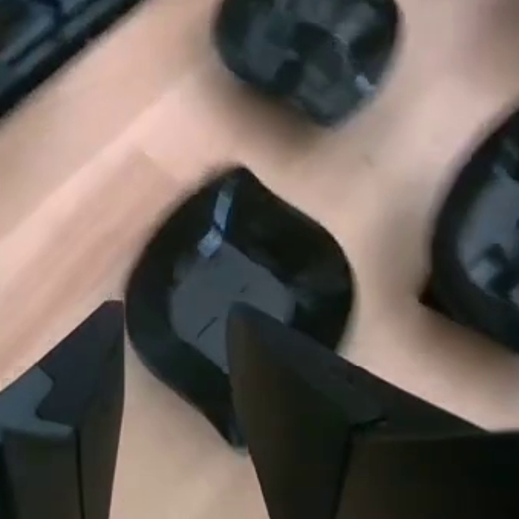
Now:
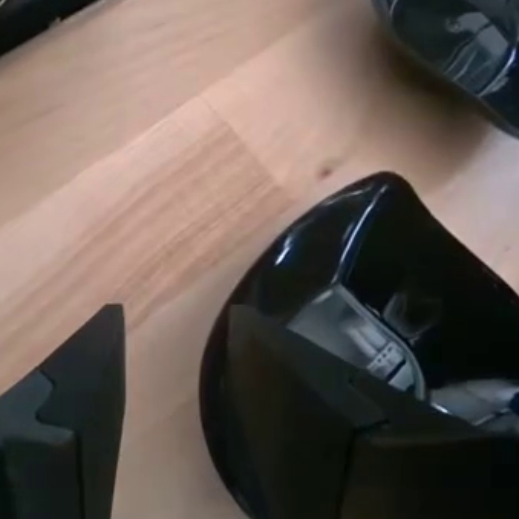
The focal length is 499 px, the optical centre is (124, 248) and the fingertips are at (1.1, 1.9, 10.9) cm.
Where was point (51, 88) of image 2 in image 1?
[22, 145]
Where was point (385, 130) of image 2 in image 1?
[252, 136]
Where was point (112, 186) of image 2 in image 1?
[66, 204]
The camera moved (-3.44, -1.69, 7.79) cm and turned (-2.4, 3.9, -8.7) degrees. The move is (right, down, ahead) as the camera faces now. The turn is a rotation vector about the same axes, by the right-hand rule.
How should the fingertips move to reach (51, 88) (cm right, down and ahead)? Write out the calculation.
Match in image 1: (22, 145)
Lens distortion: small
Without the rotation = (22, 145) rotated by (2.4, -3.9, 8.7) degrees = (4, 104)
Parallax in x = 4 − 51 = -47 px
Pixels from centre = 4 − 124 = -120 px
Depth = (focal length × move right − pixels from centre × move ahead) ÷ parallax = (499 × (-3.44) − (-120) × 7.79) ÷ (-47) = (-1716.56 − (-934.8)) ÷ (-47) = -781.76 ÷ (-47) = 16.6 cm
Right of the camera = (x − centre x) × depth ÷ focal length = (51 − 124) × 16.6 ÷ 499 = -2.4 cm
Down from the camera = (y − centre y) × depth ÷ focal length = (88 − 248) × 16.6 ÷ 499 = -5.3 cm
Offset = (right, down, depth) − fingertips = (-2.4, -5.3, 16.6) − (1.1, 1.9, 10.9) = (-3.5, -7.2, 5.7) cm
Would closing now pinch that exact spot? no
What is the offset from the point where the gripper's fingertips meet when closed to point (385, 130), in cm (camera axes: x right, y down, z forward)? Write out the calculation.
Match in image 1: (252, 136)
Lens distortion: small
Without the rotation = (252, 136) rotated by (2.4, -3.9, 8.7) degrees = (234, 134)
Parallax in x = 234 − 385 = -151 px
Pixels from centre = 234 − 124 = 110 px
Depth = (focal length × move right − pixels from centre × move ahead) ÷ parallax = (499 × (-3.44) − 110 × 7.79) ÷ (-151) = (-1716.56 − 856.9) ÷ (-151) = -2573.46 ÷ (-151) = 17.0 cm
Right of the camera = (x − centre x) × depth ÷ focal length = (385 − 124) × 17.0 ÷ 499 = 8.9 cm
Down from the camera = (y − centre y) × depth ÷ focal length = (130 − 248) × 17.0 ÷ 499 = -4.0 cm
Offset = (right, down, depth) − fingertips = (8.9, -4.0, 17.0) − (1.1, 1.9, 10.9) = (7.8, -5.9, 6.1) cm
Would closing now pinch that exact spot? no
